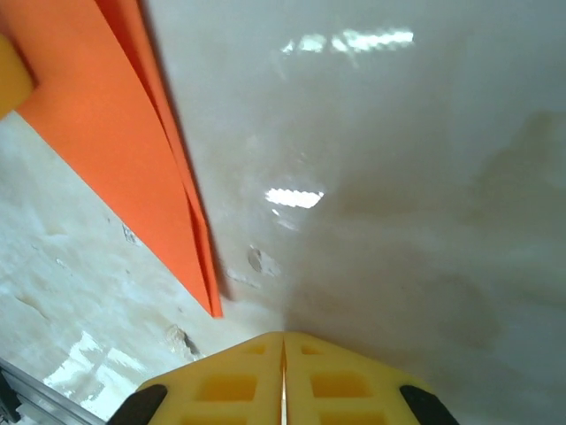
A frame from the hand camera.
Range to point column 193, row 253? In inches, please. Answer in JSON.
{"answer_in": 3.5}
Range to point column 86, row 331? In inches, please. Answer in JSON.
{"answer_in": 6.1}
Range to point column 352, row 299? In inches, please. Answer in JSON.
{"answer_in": 2.9}
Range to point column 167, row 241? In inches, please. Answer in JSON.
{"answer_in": 3.6}
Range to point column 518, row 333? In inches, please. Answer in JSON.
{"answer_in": 2.4}
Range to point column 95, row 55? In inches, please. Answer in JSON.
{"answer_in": 3.0}
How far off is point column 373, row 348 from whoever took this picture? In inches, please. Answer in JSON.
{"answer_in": 3.0}
